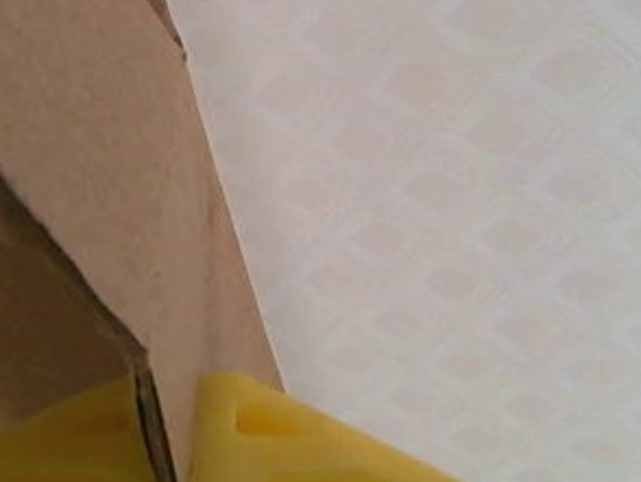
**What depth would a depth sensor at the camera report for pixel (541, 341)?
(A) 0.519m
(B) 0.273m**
A

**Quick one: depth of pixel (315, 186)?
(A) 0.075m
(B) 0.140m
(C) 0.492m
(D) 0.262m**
C

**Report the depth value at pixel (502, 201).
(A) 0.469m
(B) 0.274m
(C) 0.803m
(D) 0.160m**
A

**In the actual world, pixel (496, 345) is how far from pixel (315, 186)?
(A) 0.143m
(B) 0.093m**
A

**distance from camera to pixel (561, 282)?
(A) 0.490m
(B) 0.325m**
A

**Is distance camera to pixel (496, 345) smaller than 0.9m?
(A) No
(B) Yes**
B

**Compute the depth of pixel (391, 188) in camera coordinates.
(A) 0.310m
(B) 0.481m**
B

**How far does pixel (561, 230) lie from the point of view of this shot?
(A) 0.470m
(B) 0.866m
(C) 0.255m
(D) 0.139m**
A

